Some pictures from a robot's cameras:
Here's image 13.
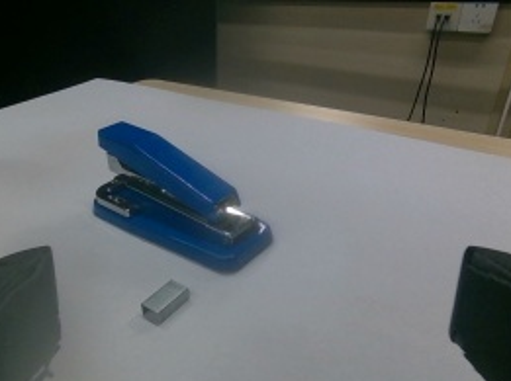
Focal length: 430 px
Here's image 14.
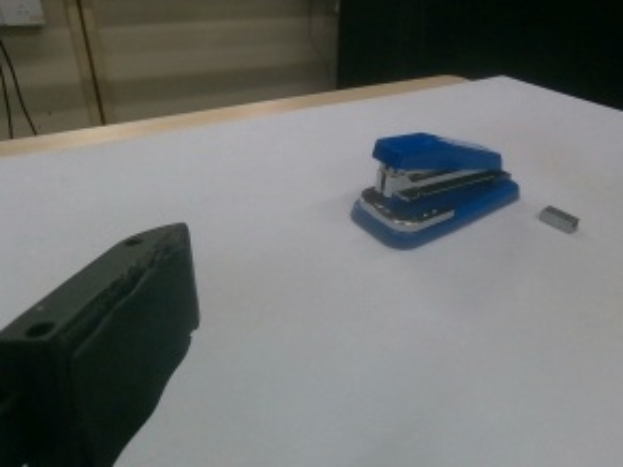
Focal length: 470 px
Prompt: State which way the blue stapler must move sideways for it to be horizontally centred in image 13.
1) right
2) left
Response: 1) right

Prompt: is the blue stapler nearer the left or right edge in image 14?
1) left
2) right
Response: 2) right

